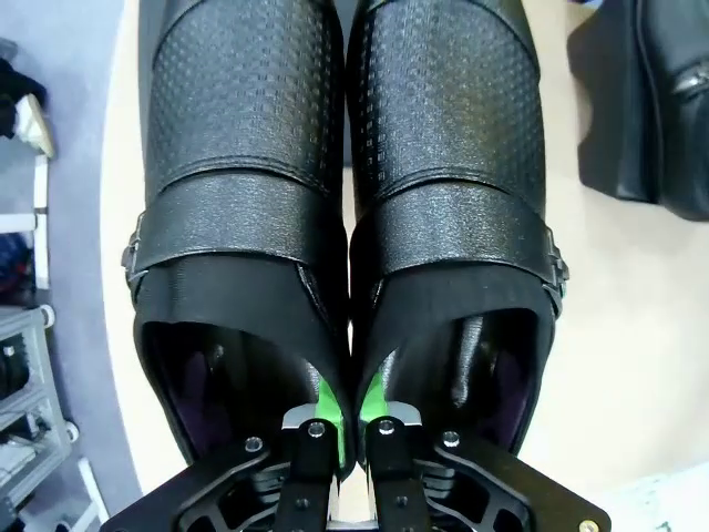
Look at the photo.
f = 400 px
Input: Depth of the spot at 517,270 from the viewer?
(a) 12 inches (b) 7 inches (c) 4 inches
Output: (c)
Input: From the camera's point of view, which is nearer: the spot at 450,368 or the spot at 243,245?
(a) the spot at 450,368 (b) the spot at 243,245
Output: (b)
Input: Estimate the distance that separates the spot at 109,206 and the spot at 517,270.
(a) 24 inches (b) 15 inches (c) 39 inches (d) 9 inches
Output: (b)
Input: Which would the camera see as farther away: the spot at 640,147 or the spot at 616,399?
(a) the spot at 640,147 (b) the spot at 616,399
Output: (b)
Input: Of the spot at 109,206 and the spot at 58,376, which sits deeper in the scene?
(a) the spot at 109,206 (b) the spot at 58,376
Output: (b)
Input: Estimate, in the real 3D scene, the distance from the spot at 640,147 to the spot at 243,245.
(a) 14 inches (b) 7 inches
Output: (a)
